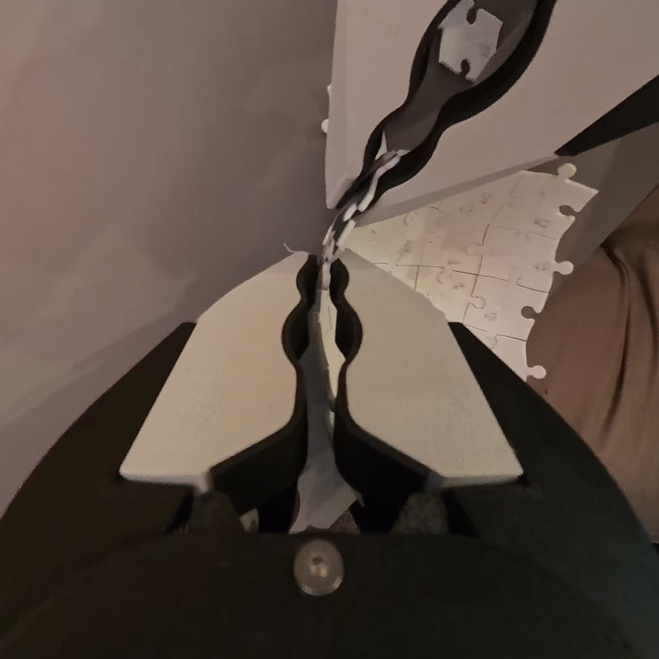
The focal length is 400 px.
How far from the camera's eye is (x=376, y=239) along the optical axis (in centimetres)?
16.7

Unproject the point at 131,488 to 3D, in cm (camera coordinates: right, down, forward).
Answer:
(-3.0, 2.4, 6.4)

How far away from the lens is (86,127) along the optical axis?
0.427 ft

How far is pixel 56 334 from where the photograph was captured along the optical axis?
0.498ft

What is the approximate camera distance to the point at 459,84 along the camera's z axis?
16.5cm

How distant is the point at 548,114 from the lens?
0.08 meters

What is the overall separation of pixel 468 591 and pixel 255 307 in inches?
2.73

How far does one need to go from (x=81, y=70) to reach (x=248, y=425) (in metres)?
0.13

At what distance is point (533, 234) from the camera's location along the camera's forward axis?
0.17 m

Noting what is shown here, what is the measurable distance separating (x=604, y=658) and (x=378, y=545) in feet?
0.08

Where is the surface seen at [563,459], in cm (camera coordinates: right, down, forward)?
(3.8, 2.0, 6.9)

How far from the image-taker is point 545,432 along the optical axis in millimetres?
73

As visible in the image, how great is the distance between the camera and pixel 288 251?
0.552 ft

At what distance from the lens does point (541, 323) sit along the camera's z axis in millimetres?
312

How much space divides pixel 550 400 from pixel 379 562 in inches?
11.98

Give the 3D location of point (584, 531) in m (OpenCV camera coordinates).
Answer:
(0.035, 0.027, 0.060)
